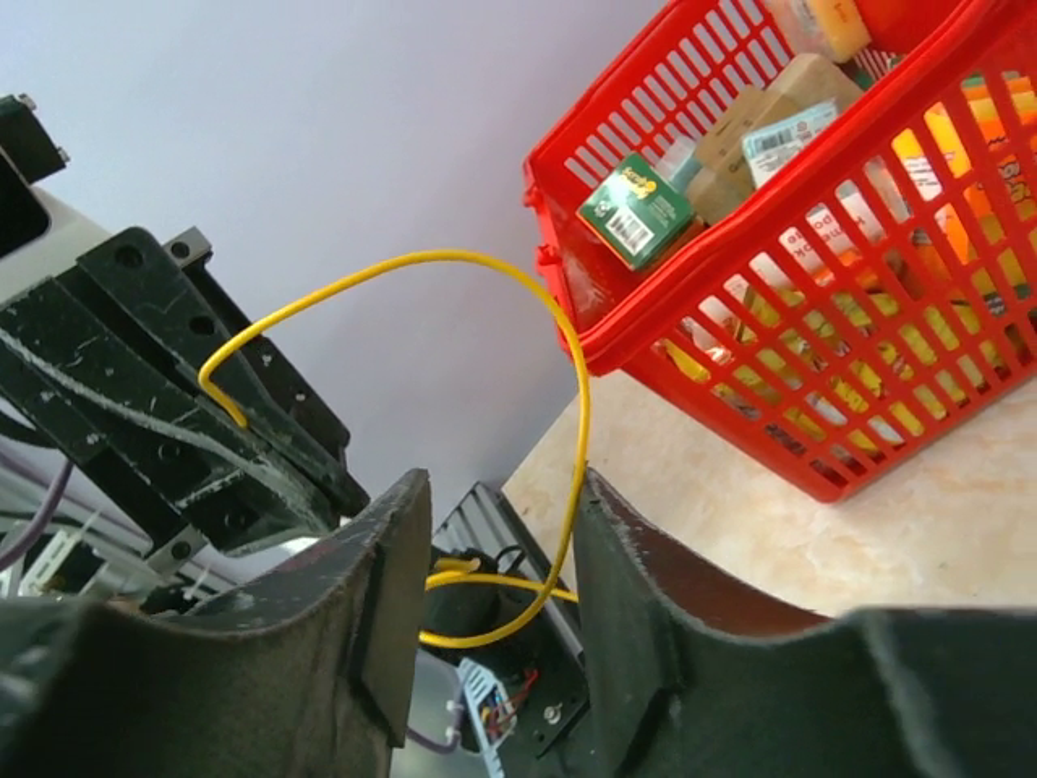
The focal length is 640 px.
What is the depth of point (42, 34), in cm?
60.6
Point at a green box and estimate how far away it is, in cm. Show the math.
Position in the image: (635, 211)
Edge pixels: (603, 181), (671, 244)
Size in pixels = sqrt((671 - 603)^2 + (244 - 181)^2) = 93 px
Physical size: about 7.5 cm
Distance from the camera = focal length * physical size / size in pixels = 640 * 7.5 / 93 = 51.6 cm
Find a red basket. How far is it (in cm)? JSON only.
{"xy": [851, 371], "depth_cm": 36.0}
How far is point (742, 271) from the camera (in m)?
0.31
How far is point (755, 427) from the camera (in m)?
0.38
